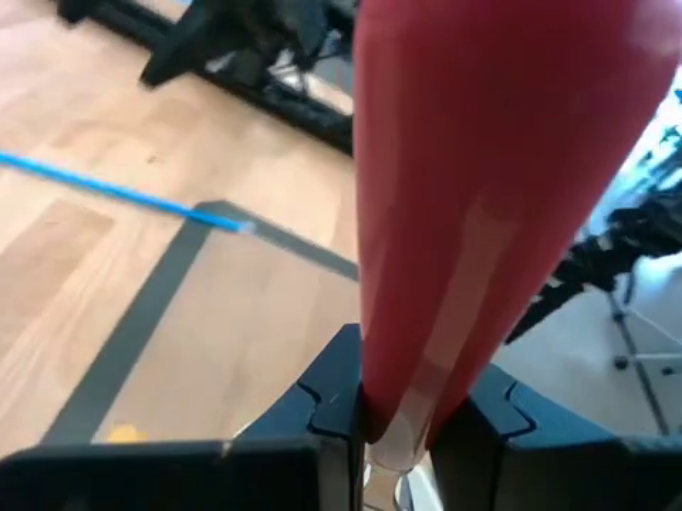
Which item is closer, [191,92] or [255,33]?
[255,33]

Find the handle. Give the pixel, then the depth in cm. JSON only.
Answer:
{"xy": [401, 405], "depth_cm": 7.3}

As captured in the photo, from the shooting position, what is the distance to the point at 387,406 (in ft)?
0.242

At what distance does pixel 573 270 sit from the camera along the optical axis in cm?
70.8

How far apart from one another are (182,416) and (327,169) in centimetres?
36.6

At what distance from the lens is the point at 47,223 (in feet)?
1.186

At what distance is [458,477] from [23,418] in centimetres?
29.2

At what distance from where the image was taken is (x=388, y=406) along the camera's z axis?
0.074 meters

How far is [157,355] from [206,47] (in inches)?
8.29

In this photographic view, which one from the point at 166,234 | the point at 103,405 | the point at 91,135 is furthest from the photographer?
the point at 91,135

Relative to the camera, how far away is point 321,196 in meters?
0.548

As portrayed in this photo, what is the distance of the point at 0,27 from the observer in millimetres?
485

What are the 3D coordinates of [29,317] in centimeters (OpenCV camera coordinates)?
(-21.1, 4.2, 31.0)

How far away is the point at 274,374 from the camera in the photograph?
1.199 feet

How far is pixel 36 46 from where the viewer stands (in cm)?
49.3

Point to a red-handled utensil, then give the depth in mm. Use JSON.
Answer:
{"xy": [498, 185], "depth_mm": 44}

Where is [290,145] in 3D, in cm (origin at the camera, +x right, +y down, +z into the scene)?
(-6.4, -14.0, 58.9)

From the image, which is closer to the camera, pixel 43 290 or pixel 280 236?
pixel 43 290

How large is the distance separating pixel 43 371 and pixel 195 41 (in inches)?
8.84
